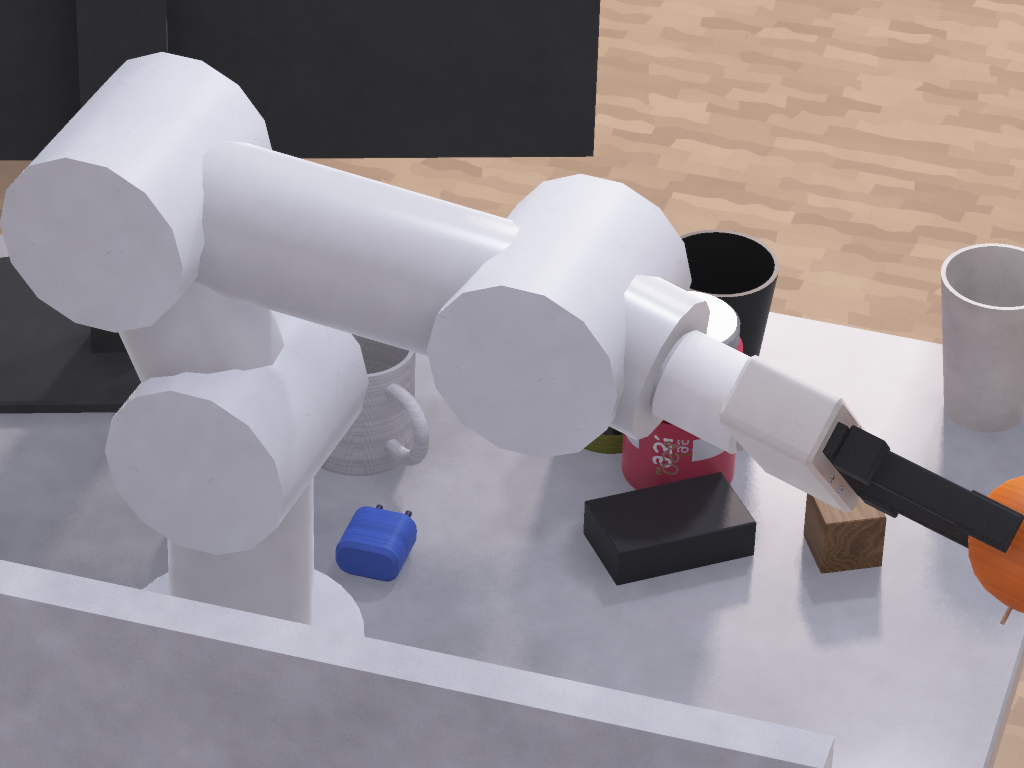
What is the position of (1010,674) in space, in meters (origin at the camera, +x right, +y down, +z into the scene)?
(0.298, 0.174, 2.403)

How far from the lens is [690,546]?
8.086 feet

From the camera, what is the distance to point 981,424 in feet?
8.516

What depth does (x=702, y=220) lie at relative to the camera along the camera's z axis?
391.7 centimetres

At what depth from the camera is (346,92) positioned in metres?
2.553

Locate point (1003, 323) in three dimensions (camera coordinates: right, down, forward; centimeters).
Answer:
(31.1, -3.8, 253.7)

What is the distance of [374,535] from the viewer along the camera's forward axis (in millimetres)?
2454

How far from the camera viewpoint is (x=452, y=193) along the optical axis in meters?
3.944

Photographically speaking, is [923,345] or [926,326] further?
[926,326]

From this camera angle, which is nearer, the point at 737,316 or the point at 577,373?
the point at 577,373

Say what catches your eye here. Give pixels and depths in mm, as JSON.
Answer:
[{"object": "box", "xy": [669, 528], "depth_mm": 2466}, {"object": "cup", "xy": [983, 336], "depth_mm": 2547}]

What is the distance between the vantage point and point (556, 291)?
2.126m

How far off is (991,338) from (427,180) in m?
1.478

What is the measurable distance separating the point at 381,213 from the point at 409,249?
0.087 feet

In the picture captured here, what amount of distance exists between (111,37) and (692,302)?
506 mm

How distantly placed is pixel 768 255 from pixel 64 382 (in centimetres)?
46.4

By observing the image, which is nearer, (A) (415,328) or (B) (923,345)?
(A) (415,328)

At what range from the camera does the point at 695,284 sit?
263.0 centimetres
